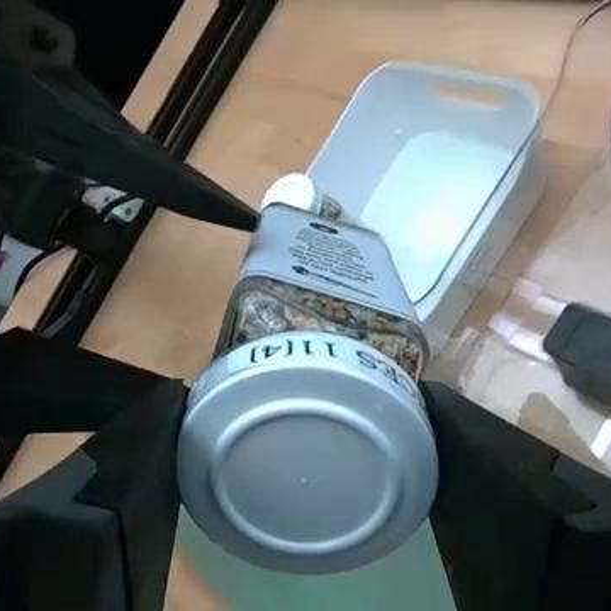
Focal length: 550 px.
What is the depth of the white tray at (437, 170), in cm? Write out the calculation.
Real size ≈ 15.4 cm
Edges: (336, 121), (513, 236)
Size in pixels = sqrt((513 - 336)^2 + (236 - 121)^2) = 211 px
Distance = focal length * real size / size in pixels = 550 * 15.4 / 211 = 40.1 cm
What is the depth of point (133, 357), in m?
0.602
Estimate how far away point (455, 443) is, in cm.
8.1
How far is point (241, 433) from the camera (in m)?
0.087
